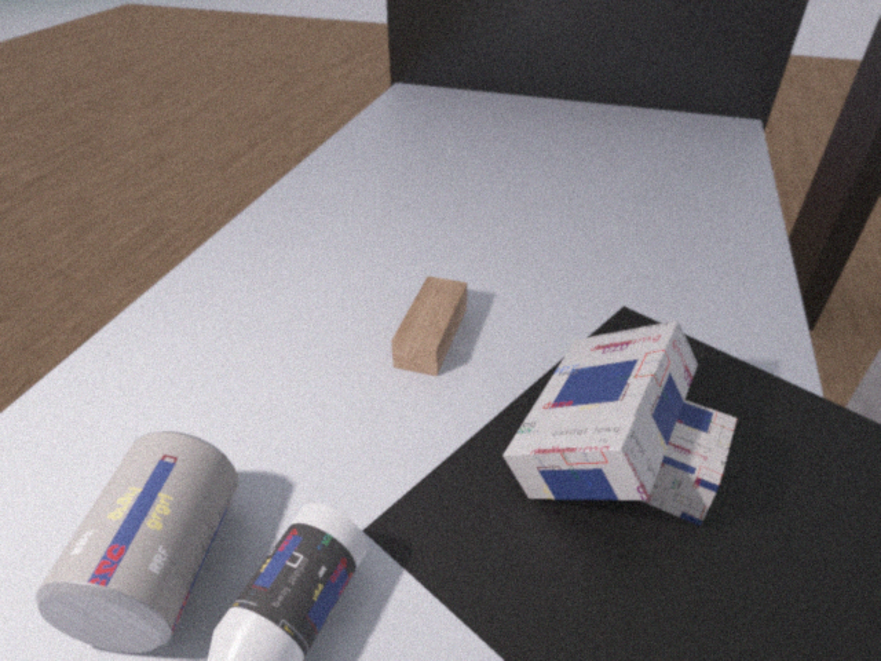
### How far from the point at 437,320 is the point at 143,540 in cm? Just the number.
29.2

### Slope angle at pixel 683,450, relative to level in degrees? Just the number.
0

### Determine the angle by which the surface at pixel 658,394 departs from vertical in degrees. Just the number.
34

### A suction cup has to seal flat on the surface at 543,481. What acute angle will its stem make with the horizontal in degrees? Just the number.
0

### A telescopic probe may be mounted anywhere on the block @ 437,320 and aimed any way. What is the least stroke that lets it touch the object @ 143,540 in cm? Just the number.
17.0

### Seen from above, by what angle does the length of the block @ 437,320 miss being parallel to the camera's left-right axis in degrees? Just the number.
73

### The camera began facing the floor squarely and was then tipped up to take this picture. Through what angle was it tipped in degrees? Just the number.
51

